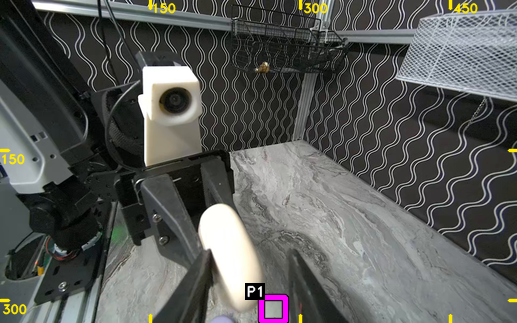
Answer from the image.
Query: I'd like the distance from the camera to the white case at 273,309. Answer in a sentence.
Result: That's 27.6 centimeters.
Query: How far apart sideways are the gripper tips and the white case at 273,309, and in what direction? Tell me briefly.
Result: 4.0 centimeters right, more or less.
